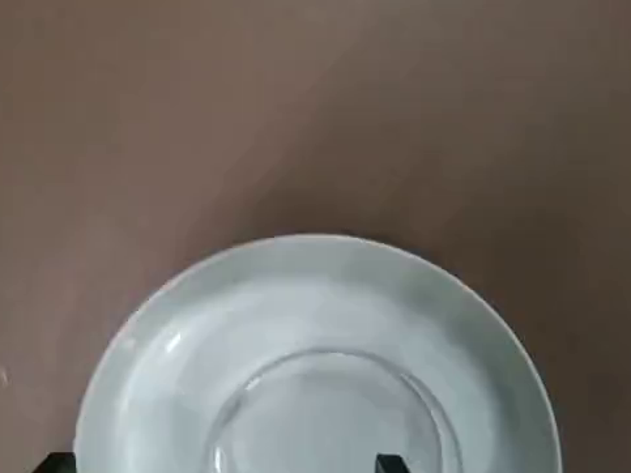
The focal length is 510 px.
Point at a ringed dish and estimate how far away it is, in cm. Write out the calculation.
Location: (316, 420)
Opposite edges: (79, 419), (553, 419)
Size in the image = 553 - 79 = 474 px
Physical size ~ 18.1 cm
Distance from the camera = focal length * physical size / size in the image = 510 * 18.1 / 474 = 19.5 cm
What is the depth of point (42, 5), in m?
0.205
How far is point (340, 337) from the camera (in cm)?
20.0
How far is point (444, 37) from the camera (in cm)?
20.3
